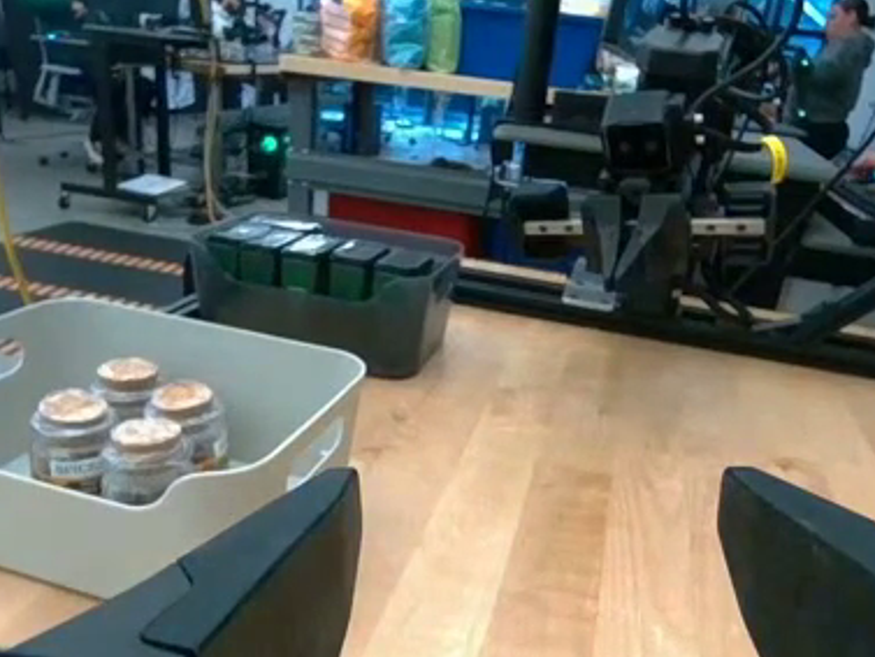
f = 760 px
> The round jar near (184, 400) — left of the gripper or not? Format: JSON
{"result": true}
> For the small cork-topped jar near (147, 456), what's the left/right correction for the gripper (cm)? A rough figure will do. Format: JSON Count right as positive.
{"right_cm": -15}
